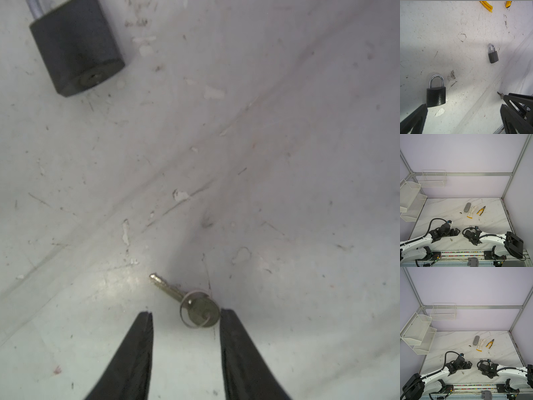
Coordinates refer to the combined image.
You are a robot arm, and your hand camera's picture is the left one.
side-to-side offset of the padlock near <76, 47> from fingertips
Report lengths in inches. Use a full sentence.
The lateral shift required before the jaws line up with the padlock near <76, 47> is 1.7 in left.
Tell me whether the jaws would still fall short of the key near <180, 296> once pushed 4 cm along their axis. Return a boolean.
False
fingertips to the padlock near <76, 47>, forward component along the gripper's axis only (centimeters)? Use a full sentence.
Measured along the approach axis, the fingertips are short of the padlock near <76, 47> by 4.7 cm.
